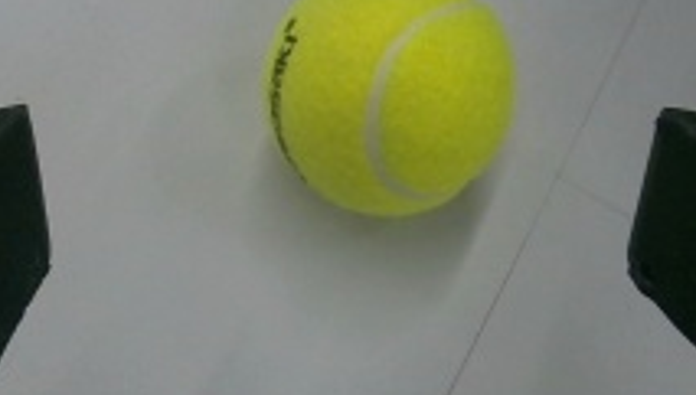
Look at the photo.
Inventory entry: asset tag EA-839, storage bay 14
Prompt: How far back from the lens is the point at (x=364, y=292)? In cm, please.
Response: Depth: 20.2 centimeters.

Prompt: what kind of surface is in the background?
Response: smooth pale grey surface with thin seam lines

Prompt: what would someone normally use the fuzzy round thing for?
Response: It's normally hit with a racket in a game of tennis.

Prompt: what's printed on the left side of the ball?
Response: black lettering

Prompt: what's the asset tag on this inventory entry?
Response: The asset tag is EA-839.

